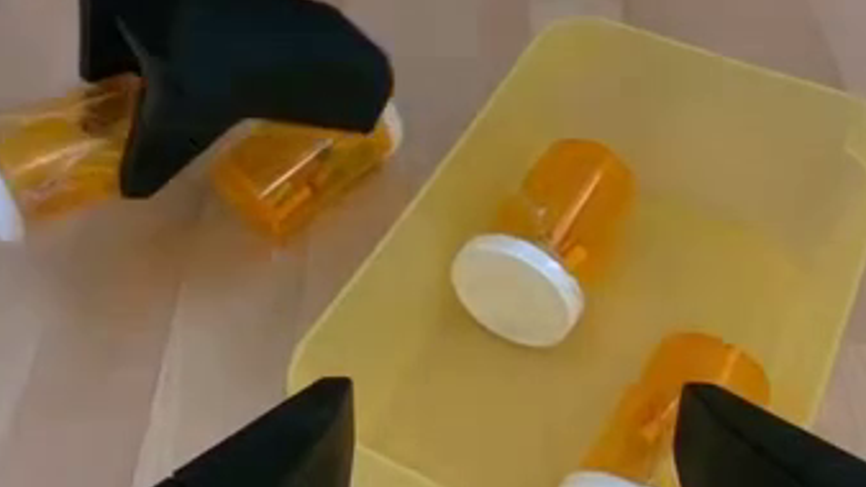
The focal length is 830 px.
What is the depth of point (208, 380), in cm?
29.4
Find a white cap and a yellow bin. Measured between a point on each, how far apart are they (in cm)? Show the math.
White cap: pixel (518, 288), depth ≈ 27.6 cm
Yellow bin: pixel (762, 155), depth ≈ 30.3 cm
Difference across the image ≈ 10.4 cm
Depth difference = 30.3 − 27.6 = 2.7 cm
Straight-line distance = √(difference across the image² + depth difference²) = √(10.4² + 2.7²) = 10.7 cm
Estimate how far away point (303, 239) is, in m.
0.33
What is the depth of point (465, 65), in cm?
39.3
